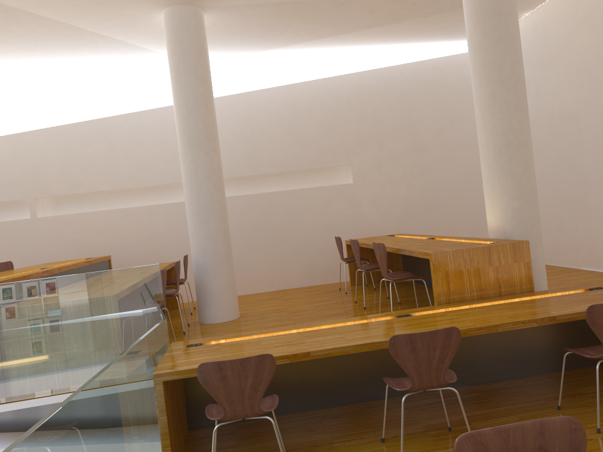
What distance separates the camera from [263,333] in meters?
3.49

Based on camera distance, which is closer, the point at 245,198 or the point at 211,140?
the point at 211,140

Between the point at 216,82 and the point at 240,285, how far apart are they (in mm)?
2877

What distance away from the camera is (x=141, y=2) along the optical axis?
205 inches

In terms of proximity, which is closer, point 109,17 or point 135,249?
point 109,17

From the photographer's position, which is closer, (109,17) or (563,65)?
(109,17)

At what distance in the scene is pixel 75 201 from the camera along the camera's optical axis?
23.7 feet

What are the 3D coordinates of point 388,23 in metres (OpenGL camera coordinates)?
(1.06, 2.46, -6.34)

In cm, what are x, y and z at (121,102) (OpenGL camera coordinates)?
(-248, 171, -719)

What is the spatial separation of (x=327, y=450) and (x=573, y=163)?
15.5 ft

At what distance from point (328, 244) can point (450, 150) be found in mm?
2256

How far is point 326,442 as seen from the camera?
311 centimetres

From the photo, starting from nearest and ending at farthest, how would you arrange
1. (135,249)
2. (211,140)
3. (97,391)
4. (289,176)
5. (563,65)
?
(97,391)
(211,140)
(563,65)
(135,249)
(289,176)

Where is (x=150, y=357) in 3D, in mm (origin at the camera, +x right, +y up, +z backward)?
(-886, -772, -3063)

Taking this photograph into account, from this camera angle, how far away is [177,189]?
24.2ft

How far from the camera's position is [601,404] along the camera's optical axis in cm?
320

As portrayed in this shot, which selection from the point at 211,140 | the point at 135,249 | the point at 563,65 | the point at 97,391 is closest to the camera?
the point at 97,391

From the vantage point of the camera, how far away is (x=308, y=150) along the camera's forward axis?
24.2ft

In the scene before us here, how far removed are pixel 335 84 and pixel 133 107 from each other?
2.84m

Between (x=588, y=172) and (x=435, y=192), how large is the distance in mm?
2177

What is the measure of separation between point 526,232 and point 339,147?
11.7 feet

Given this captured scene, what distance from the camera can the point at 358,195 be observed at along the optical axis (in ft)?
24.4

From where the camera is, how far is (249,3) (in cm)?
542
